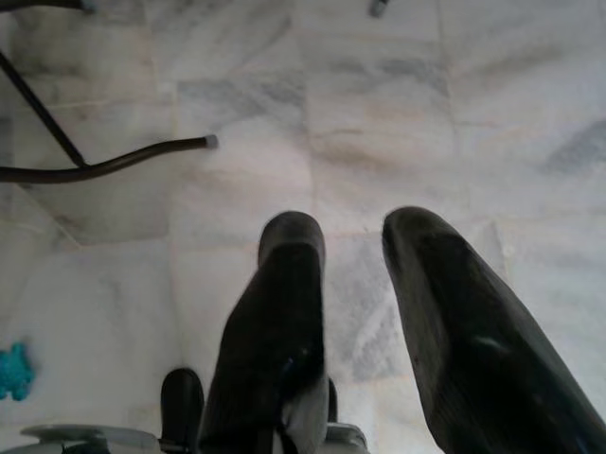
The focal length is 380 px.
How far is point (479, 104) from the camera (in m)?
0.756
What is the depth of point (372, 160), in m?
0.717
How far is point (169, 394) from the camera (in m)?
0.617
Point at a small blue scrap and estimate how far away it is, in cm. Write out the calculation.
Pixel: (15, 369)
Edges: (17, 343), (17, 400)
Span in the image = 400 − 343 = 57 px
True span ≈ 9.0 cm
Distance = focal length × true span ÷ span in the image = 380 × 9.0 ÷ 57 = 60.0 cm
